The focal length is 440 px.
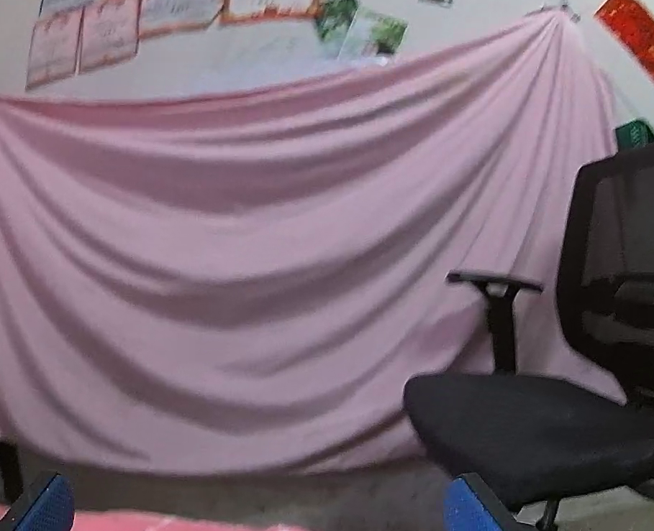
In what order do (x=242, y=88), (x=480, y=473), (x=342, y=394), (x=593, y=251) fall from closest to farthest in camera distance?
(x=480, y=473)
(x=593, y=251)
(x=342, y=394)
(x=242, y=88)

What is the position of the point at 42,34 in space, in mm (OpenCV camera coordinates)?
(-884, -840, 1114)

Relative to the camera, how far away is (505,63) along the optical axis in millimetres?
1068

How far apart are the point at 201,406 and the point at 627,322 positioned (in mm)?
953

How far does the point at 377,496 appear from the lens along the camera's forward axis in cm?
104.5

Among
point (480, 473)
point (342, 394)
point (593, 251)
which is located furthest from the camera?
point (342, 394)

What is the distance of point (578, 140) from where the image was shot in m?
1.02

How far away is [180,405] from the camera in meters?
0.97

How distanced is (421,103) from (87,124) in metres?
0.86

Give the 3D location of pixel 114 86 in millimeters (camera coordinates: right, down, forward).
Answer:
(-578, -546, 1102)

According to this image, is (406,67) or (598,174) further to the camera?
(406,67)

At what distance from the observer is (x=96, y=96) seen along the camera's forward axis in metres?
1.10

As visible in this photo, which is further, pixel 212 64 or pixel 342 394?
pixel 212 64

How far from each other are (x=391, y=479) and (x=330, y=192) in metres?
0.74

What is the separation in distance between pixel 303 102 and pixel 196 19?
0.45 m

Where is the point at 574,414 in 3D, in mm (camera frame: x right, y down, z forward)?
(392, 206, 579)

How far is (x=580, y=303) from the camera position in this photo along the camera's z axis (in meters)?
0.84

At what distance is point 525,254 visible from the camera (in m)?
1.00

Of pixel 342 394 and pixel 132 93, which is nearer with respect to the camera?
pixel 342 394

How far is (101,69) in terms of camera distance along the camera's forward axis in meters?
1.10

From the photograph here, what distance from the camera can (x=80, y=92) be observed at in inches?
43.36

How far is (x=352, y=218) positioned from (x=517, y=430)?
2.062 ft

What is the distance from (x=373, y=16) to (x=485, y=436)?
1.10 meters
